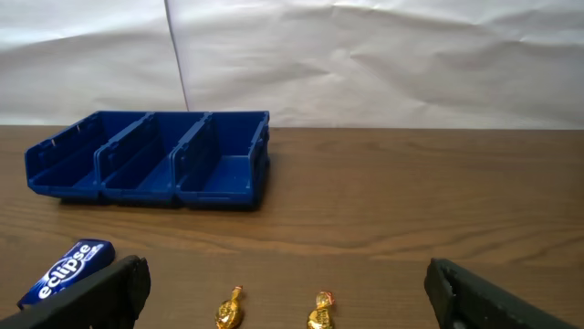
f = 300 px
Holding the gripper still, which way must the gold candy at (230, 313) be shifted, right or left as the camera sees it, to end up at the gripper? right
Suppose something hits the gold candy at (230, 313) on the side opposite the blue mint pack at (89, 256). Does the gold candy at (230, 313) move left or right in the image? left
